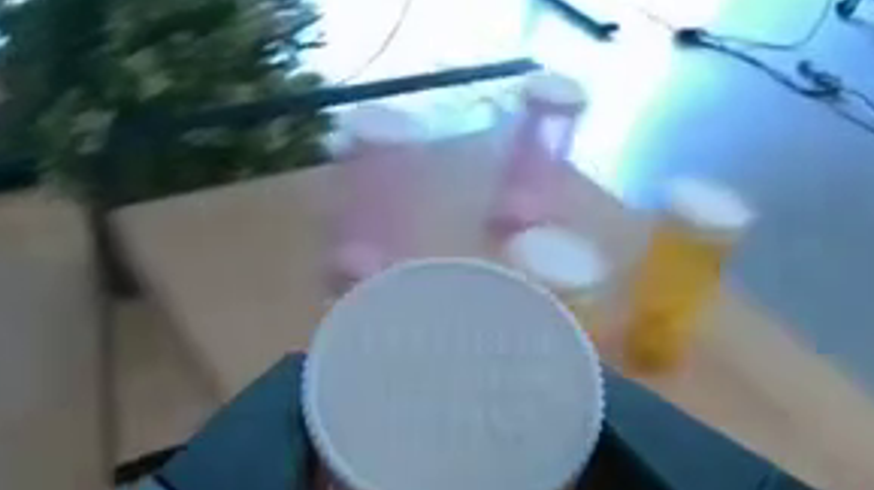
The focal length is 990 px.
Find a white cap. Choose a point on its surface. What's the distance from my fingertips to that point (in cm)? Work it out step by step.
Where the fingertips would meet: at (448, 391), depth: about 10.9 cm
White cap: at (449, 400), depth: about 8.4 cm
Forward = object depth - fingertip depth = 8.4 - 10.9 = -2.5 cm
Right of the fingertips: about -0.2 cm
Down from the fingertips: about -0.3 cm
Straight-line distance = sqrt(forward^2 + right^2 + down^2) = sqrt((-2.5)^2 + (-0.2)^2 + (-0.3)^2) = 2.5 cm
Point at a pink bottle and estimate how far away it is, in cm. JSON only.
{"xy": [557, 101], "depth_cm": 34.7}
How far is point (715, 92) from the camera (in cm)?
286.9
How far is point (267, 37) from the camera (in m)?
0.442
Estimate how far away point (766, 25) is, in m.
3.327
